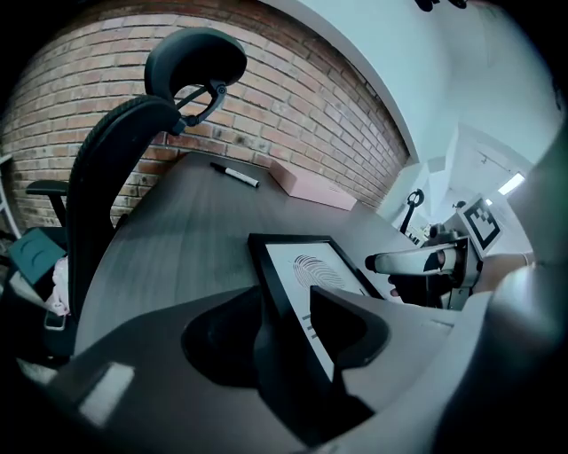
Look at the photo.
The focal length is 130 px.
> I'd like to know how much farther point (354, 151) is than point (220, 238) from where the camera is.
57.6 cm
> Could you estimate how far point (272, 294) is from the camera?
10.8 cm
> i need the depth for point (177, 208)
15.7 cm
